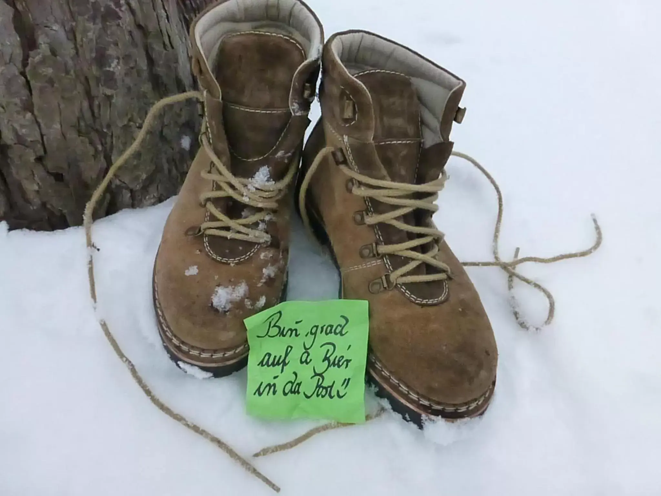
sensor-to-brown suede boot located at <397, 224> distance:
54.3 cm
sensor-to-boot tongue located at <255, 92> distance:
55.0 cm
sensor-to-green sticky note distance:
53.8 cm
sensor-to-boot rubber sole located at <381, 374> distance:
52.6 cm
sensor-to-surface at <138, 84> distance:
58.5 cm
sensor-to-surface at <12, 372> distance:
53.2 cm
